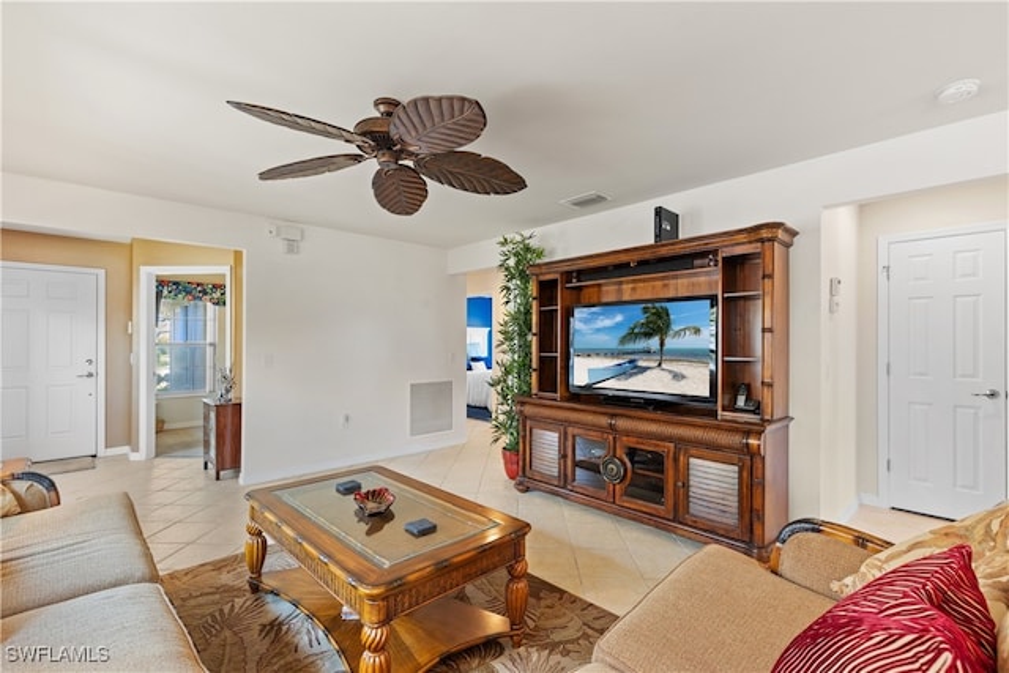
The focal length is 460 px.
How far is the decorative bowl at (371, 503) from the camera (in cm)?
213.5
